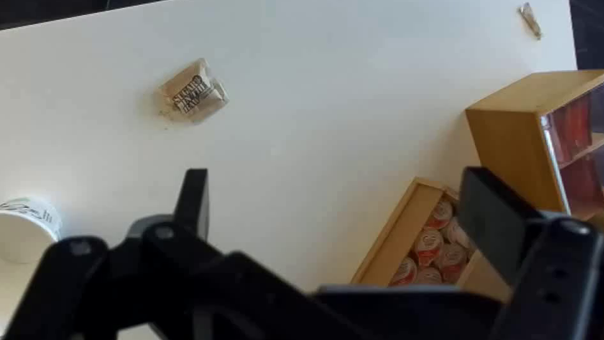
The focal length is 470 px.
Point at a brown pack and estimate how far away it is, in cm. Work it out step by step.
Position in the image: (192, 94)
Endpoints: (162, 115), (215, 79)
Size in pixels = √((215 - 162)² + (115 - 79)²) = 64 px
Actual size ≈ 6.2 cm
Depth = focal length × actual size / size in pixels = 470 × 6.2 / 64 = 45.5 cm
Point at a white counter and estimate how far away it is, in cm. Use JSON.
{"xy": [348, 54], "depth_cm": 49.4}
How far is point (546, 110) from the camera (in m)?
0.44
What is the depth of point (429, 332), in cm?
8.6
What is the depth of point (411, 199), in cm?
51.6
